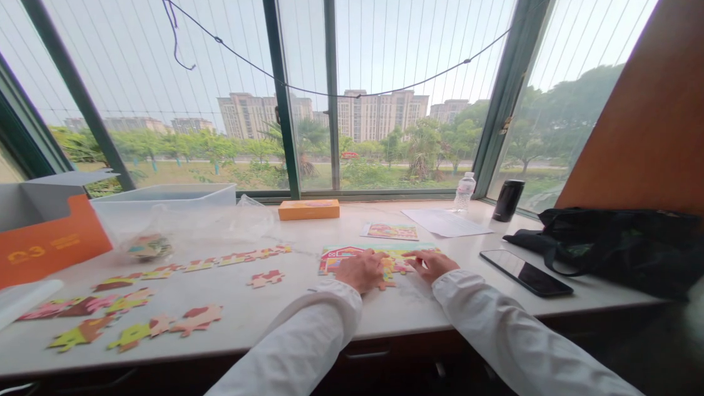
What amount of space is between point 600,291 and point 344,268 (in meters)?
0.51

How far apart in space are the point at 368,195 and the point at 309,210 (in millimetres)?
383

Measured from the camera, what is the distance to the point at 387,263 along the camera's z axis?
0.46 meters

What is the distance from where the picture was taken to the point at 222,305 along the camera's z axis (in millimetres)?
343

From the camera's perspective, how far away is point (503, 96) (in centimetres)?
86.5

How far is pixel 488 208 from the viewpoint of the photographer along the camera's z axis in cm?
111.0

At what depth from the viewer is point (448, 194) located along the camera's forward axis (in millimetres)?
1080

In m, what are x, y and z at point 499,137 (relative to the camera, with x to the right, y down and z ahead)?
(0.717, -0.385, 0.943)

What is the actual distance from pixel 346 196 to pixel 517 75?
3.249 feet

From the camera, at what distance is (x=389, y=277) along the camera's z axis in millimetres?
411

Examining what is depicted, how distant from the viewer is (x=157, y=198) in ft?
2.66

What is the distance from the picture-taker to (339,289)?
31.3 centimetres

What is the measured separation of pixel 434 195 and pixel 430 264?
760mm

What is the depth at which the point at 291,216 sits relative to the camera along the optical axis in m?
0.74

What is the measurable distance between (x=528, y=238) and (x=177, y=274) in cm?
87.9

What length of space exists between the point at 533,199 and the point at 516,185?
0.746 ft

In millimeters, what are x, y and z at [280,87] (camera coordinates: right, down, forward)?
(-259, -532, 759)

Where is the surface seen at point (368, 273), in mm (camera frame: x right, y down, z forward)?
(30, 187, 360)
